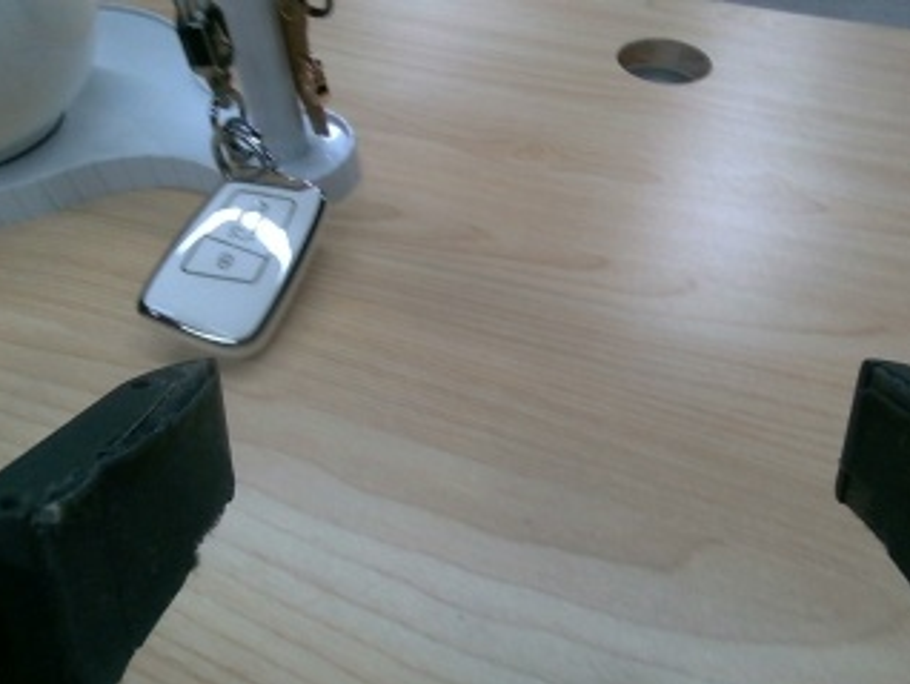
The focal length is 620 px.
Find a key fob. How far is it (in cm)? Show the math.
Pixel: (227, 273)
Edges: (194, 338), (274, 186)
Size in the image = √((274 - 194)² + (338 - 186)²) = 172 px
Physical size ≈ 5.8 cm
Distance from the camera = focal length × physical size / size in the image = 620 × 5.8 / 172 = 20.9 cm
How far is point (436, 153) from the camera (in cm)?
27.5
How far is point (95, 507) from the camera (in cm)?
6.0
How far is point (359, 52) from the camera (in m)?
0.33
